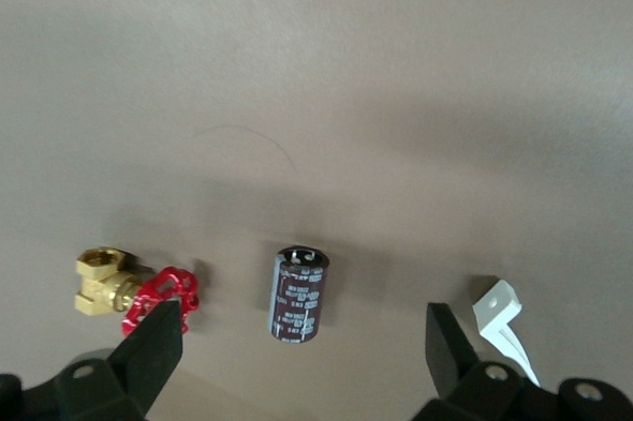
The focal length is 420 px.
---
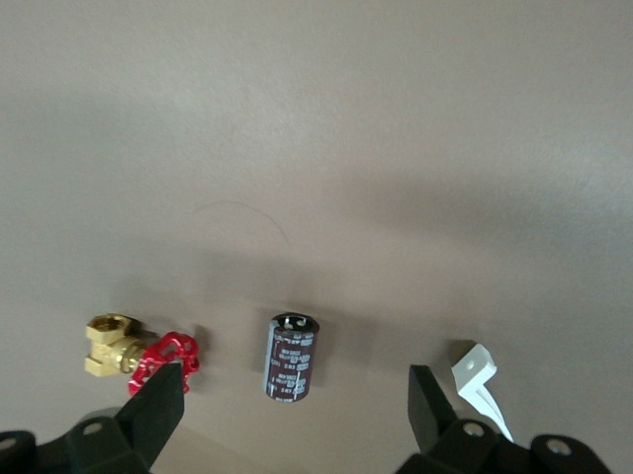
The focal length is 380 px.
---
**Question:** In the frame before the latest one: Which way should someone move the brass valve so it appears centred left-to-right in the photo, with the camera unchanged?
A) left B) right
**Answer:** B

